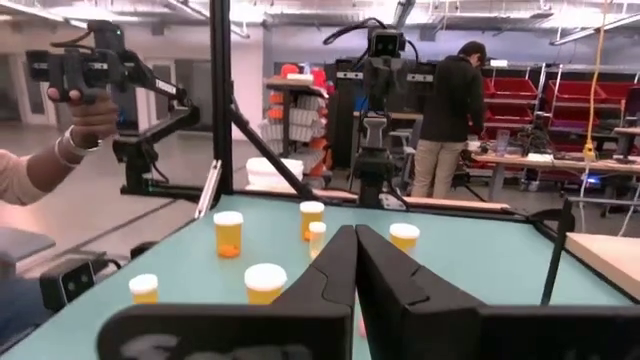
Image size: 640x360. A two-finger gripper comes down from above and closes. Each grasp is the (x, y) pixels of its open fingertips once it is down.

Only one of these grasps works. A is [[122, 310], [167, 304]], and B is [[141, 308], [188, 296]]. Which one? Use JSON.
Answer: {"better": "A", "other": "finger_hits_object"}

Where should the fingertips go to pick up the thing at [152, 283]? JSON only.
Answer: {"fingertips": [[120, 312], [169, 299]]}

